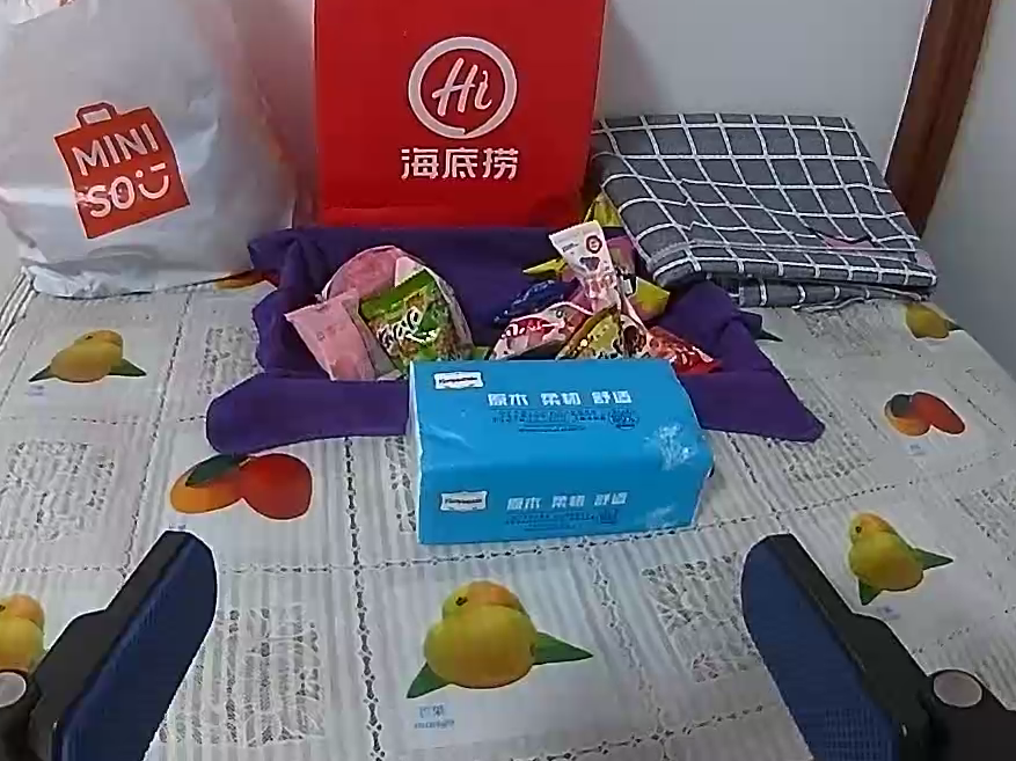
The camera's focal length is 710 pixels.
Depth to the purple cloth at (282, 407), please. Tell me briefly. -> I'd say 0.402 m.
Tell me how wide the blue tissue pack is. Tell me briefly. -> About 0.096 m across.
quick check: the grey plaid cloth at (777, 207) or the blue tissue pack closer to cam? Tell me briefly. -> The blue tissue pack is closer.
